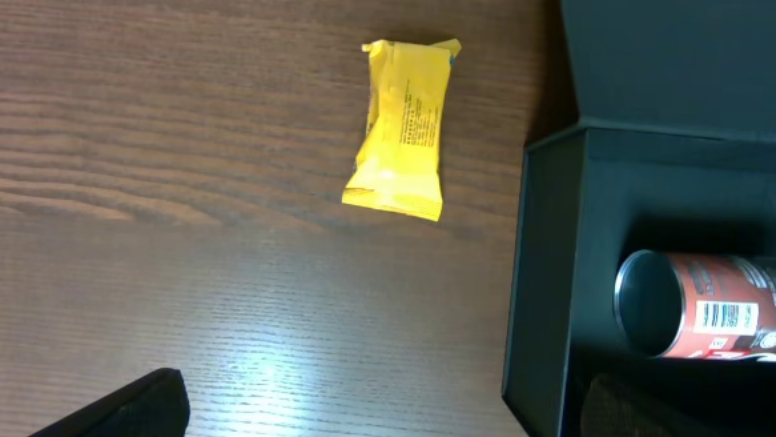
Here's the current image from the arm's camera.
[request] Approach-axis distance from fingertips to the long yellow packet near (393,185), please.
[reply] 19.4 cm
